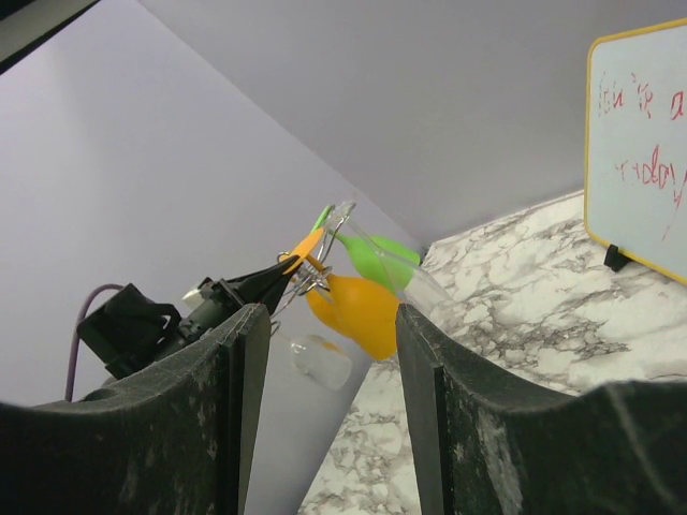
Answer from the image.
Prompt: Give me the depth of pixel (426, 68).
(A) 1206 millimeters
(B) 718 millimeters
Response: B

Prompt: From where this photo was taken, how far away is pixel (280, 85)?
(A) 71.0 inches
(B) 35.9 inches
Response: B

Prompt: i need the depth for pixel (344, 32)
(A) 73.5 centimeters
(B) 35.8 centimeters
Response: A

